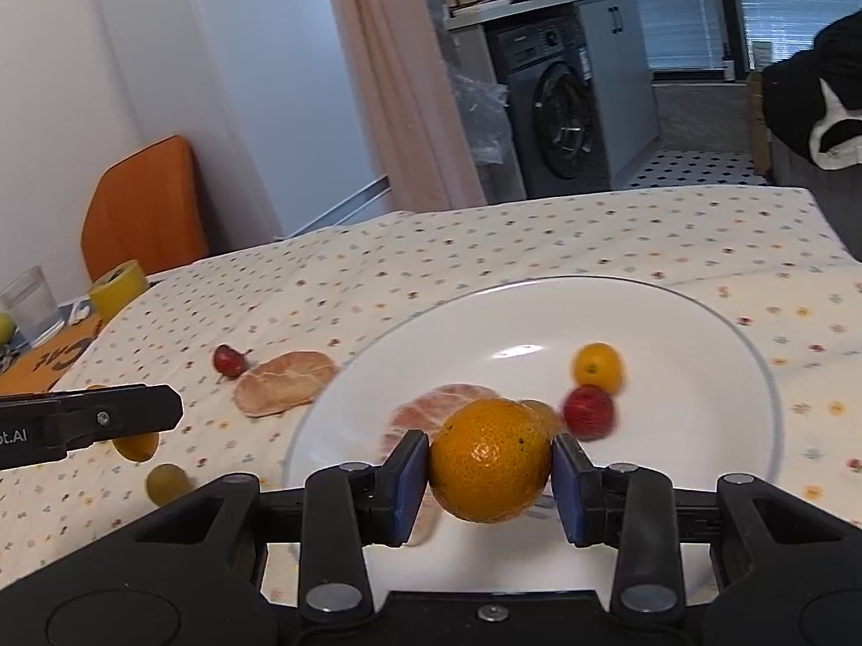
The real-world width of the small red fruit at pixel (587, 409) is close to 0.022 meters.
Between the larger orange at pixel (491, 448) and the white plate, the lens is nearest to the larger orange.
